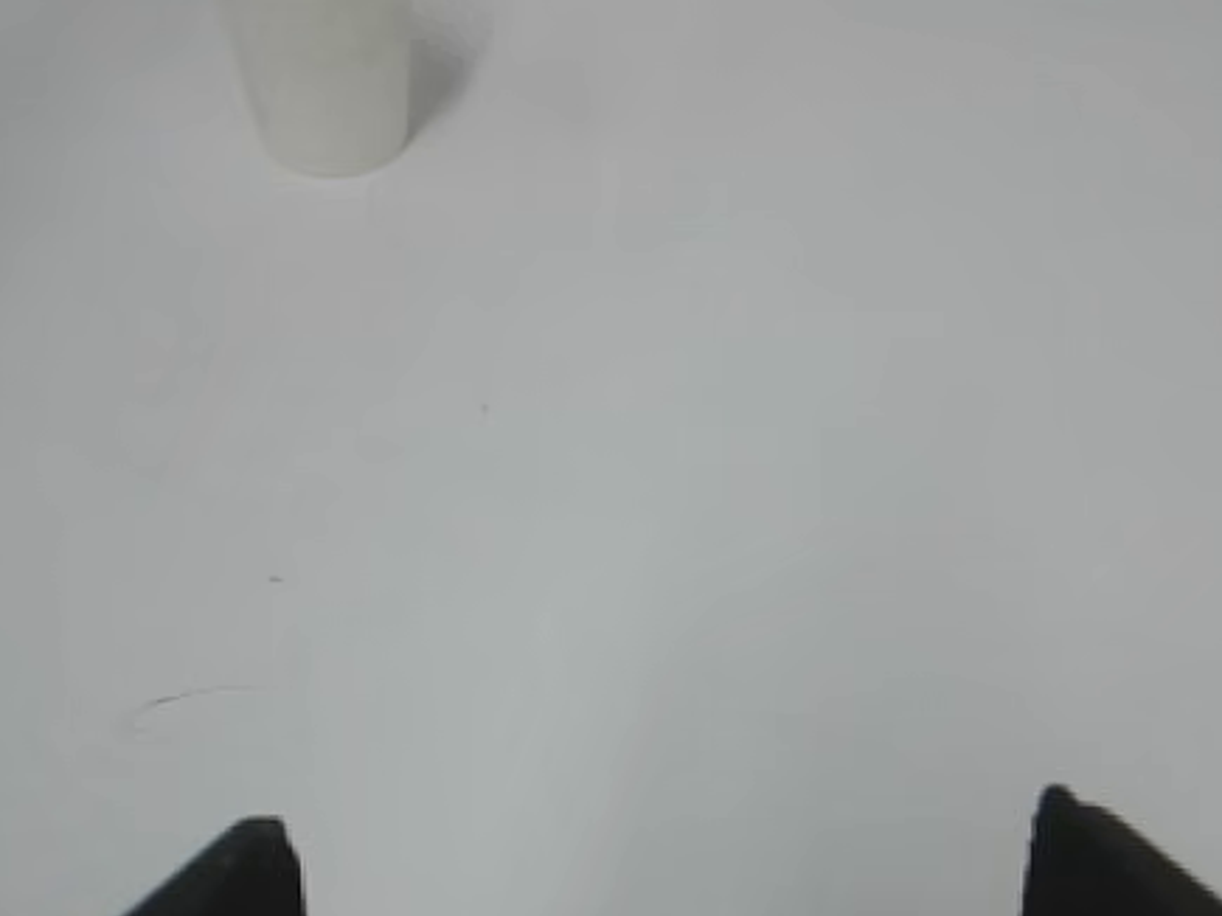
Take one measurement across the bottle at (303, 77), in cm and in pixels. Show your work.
Real size ≈ 5.4 cm
Edge pixels: (242, 77), (408, 77)
Apparent size = 408 - 242 = 166 px
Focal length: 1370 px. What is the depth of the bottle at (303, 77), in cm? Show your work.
Depth = focal length × real size / apparent size = 1370 × 5.4 / 166 = 44.6 cm
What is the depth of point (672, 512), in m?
0.426
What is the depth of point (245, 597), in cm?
39.1
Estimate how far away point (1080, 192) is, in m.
0.548
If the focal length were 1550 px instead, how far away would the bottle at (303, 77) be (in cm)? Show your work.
Depth = focal length × real size / apparent size = 1550 × 5.4 / 166 = 50.4 cm
